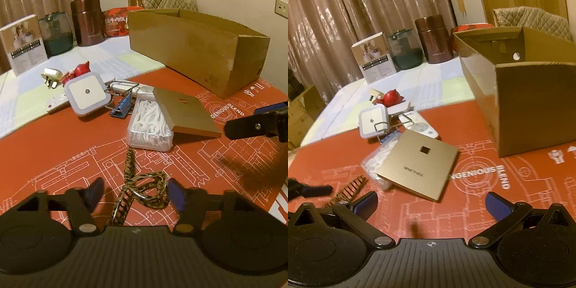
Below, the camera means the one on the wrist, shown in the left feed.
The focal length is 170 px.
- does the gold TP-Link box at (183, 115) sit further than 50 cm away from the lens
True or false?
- false
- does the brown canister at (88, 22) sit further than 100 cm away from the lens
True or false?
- false
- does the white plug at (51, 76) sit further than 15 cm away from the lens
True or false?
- true
